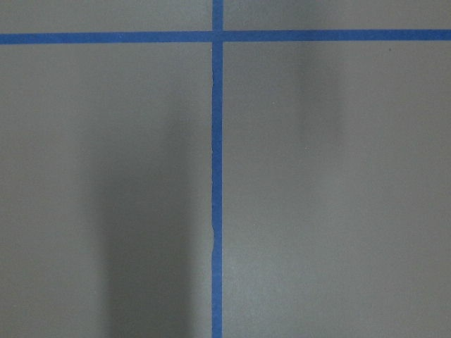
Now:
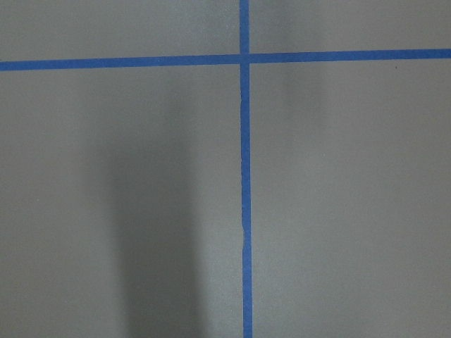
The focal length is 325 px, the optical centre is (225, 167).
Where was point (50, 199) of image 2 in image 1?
out of view
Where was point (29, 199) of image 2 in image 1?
out of view
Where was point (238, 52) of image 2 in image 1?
[210, 28]
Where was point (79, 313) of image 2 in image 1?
[30, 319]
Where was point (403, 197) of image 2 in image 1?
[394, 197]
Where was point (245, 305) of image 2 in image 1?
[214, 316]
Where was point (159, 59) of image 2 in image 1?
[121, 35]
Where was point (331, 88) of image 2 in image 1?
[315, 71]
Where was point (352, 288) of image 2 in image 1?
[335, 298]
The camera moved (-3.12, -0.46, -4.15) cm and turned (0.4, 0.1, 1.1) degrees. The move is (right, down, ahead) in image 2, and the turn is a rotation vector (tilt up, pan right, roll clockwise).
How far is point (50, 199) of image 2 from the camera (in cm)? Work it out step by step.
In image 1: out of view, so can't triangulate
Estimated depth ~ 36.5 cm
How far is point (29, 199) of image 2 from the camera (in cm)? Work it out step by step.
In image 1: out of view, so can't triangulate
Estimated depth ~ 36.6 cm
